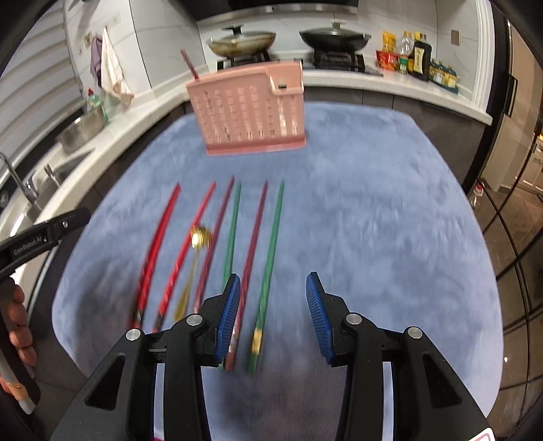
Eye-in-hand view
Point to the pink utensil basket, then give the depth in millimetres.
=> (251, 112), 292 mm
Need depth of the spot at (293, 49) from the camera. No need to be exact.
=> About 867 mm.
